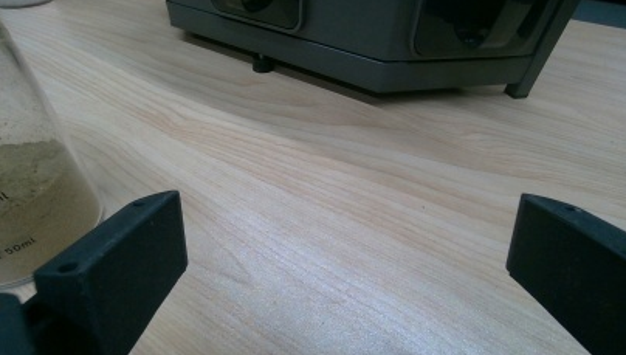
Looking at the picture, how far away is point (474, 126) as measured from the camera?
0.679ft

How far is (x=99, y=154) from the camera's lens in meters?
0.178

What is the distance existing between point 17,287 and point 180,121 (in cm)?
11.4

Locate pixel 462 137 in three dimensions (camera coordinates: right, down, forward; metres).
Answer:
(0.088, -0.024, 0.197)

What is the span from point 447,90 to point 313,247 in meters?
0.168

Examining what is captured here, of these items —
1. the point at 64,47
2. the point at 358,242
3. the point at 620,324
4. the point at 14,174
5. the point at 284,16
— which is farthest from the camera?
the point at 64,47

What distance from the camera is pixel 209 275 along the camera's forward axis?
0.127m

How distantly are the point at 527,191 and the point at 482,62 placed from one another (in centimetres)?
9.1

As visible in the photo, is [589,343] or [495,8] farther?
[495,8]

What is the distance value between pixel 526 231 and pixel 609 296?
2.1 centimetres

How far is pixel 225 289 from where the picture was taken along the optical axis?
123 millimetres

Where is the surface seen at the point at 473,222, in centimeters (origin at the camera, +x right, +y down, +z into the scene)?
(7.1, 2.0, 14.7)

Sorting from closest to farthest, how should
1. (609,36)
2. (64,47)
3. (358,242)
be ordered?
(358,242) < (64,47) < (609,36)

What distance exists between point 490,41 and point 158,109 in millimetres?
195

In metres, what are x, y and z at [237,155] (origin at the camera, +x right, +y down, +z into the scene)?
(-0.040, -0.011, 0.178)

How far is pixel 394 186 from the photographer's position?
163 millimetres

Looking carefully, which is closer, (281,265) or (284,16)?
(281,265)

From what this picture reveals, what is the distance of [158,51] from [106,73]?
0.048m

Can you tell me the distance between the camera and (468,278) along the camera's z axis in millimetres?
126

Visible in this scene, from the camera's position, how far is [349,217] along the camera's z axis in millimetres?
148

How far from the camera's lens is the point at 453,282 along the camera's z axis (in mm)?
125

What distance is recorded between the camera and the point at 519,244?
82 millimetres

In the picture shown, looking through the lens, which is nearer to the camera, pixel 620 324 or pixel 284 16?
pixel 620 324
